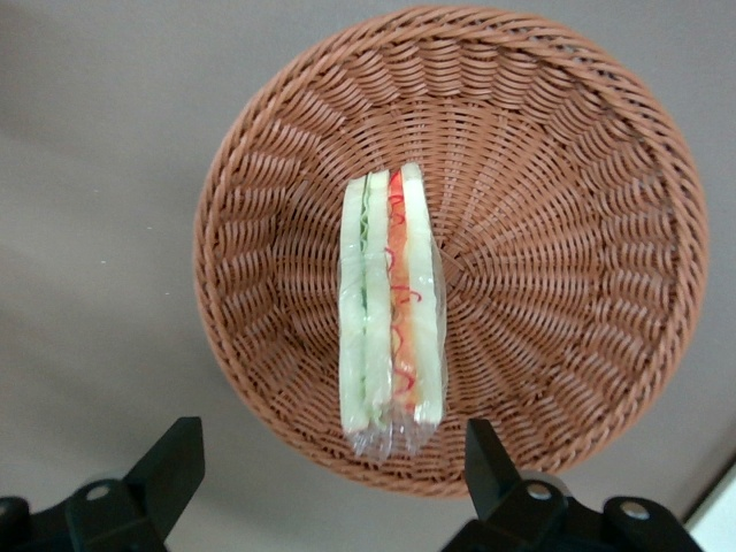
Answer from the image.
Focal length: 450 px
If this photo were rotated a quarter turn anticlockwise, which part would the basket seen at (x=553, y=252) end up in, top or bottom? Top
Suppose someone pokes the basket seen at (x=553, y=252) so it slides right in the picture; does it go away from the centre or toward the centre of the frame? Away from the centre
